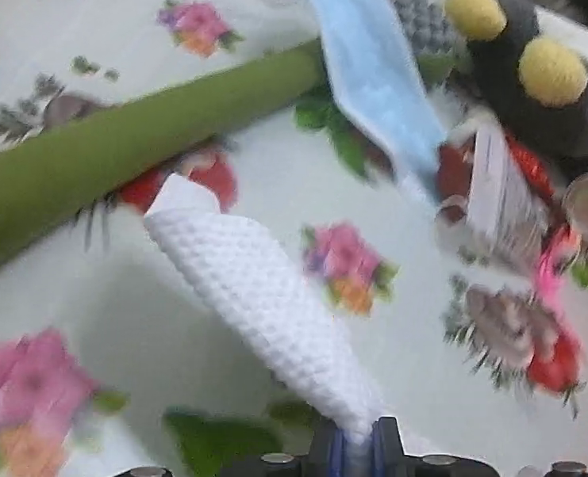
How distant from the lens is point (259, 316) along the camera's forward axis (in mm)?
158

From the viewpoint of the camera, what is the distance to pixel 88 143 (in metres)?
0.235

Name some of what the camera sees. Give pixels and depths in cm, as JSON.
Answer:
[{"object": "green padded stick", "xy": [82, 177], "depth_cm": 23.1}, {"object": "white textured paper towel", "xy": [259, 297], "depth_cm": 16.1}]

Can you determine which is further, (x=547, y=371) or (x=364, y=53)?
(x=364, y=53)

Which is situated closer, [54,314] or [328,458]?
[328,458]

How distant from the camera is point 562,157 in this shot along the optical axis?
19.93 inches

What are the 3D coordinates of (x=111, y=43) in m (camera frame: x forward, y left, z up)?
(0.317, 0.105, 0.112)

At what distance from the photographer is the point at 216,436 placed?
0.218m

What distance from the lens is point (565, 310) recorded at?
1.326ft

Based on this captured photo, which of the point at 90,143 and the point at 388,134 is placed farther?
the point at 388,134

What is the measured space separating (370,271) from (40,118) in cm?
18.8

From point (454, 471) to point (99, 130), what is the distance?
203mm

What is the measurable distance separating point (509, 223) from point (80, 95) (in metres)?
0.271

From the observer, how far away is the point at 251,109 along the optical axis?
322 millimetres

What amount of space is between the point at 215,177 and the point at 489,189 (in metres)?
0.177

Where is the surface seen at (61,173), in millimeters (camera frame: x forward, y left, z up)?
(222, 92, 27)

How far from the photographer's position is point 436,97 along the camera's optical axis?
481mm

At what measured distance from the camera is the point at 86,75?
0.295 m
